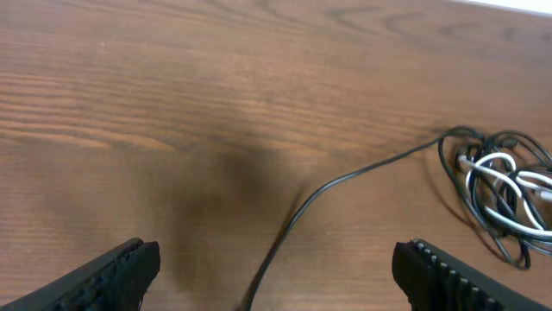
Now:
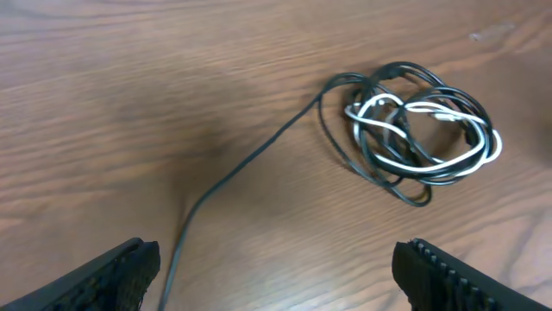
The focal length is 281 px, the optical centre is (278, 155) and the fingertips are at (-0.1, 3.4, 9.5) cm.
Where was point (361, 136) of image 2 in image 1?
[472, 185]
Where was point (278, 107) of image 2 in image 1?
[395, 137]
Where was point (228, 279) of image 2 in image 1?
[327, 265]
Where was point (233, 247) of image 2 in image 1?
[337, 238]
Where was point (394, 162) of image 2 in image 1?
[503, 217]
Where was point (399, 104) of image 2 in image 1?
[513, 170]
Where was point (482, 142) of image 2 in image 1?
out of view
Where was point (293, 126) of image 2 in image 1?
[407, 157]
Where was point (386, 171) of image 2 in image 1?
[492, 223]
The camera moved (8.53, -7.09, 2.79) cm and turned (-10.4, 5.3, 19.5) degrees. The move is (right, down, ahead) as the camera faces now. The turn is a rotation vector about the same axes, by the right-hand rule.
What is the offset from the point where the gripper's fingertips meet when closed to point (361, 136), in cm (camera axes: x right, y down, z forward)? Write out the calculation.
Same point in image 1: (472, 185)
Lens distortion: small
With the camera's turn undone = (472, 185) rotated by (10.4, -5.3, -19.5) degrees = (430, 75)
Disparity in x = 430 - 361 = 69 px
Pixels from centre = 430 - 278 = 152 px
Depth = (focal length * move right - pixels from centre * move ahead) / disparity = (281 * 8.53 - 152 * 2.79) / 69 = (2396.93 - 424.08) / 69 = 1972.85 / 69 = 28.6 cm
Right of the camera = (x - centre x) * depth / focal length = (361 - 278) * 28.6 / 281 = 8.4 cm
Down from the camera = (y - centre y) * depth / focal length = (136 - 155) * 28.6 / 281 = -1.9 cm
Offset = (right, down, depth) - fingertips = (8.4, -1.9, 28.6) - (-0.1, 3.4, 9.5) = (8.5, -5.3, 19.1) cm
Between the fingers? no
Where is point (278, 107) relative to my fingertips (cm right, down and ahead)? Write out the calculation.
Same point in image 1: (395, 137)
Lens distortion: small
With the camera's turn undone = (395, 137) rotated by (10.4, -5.3, -19.5) degrees = (349, 52)
Disparity in x = 349 - 278 = 71 px
Pixels from centre = 349 - 278 = 71 px
Depth = (focal length * move right - pixels from centre * move ahead) / disparity = (281 * 8.53 - 71 * 2.79) / 71 = (2396.93 - 198.09) / 71 = 2198.84 / 71 = 31.0 cm
Right of the camera = (x - centre x) * depth / focal length = (278 - 278) * 31.0 / 281 = 0.0 cm
Down from the camera = (y - centre y) * depth / focal length = (107 - 155) * 31.0 / 281 = -5.3 cm
Offset = (right, down, depth) - fingertips = (0.0, -5.3, 31.0) - (-0.1, 3.4, 9.5) = (0.1, -8.7, 21.5) cm
Between the fingers? no
